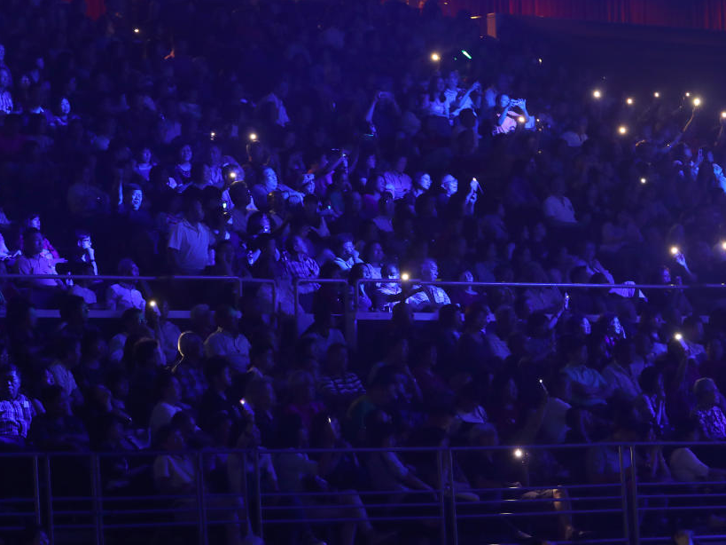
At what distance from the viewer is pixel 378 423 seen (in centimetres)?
1817

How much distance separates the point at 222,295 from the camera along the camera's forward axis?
21.6 meters

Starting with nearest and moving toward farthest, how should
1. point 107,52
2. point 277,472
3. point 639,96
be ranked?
point 277,472, point 107,52, point 639,96

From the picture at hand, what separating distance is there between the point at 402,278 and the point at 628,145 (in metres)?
9.16

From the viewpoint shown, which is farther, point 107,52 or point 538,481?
point 107,52

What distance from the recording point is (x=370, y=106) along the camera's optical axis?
31.2m

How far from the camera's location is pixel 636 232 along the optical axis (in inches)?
1113

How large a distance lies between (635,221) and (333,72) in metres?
4.62

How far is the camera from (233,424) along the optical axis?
1730 cm

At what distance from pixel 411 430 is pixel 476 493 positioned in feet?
3.36

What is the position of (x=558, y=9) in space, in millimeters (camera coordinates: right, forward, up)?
(3042, 48955, 4100)

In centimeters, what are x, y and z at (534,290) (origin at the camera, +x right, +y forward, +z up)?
(134, 2450, -14)

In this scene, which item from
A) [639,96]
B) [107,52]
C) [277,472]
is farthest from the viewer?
[639,96]

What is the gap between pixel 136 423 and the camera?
1823 cm

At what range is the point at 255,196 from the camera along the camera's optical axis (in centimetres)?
2629

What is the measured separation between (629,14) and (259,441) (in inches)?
1299

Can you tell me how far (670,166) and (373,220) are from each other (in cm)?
648

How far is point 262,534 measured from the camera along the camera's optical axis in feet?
54.6

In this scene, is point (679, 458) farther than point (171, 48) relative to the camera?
No

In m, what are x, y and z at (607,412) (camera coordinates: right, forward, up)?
(1.55, 19.94, -0.89)

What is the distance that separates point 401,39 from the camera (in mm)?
35445

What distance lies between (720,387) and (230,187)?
554 cm

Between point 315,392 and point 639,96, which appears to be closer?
point 315,392
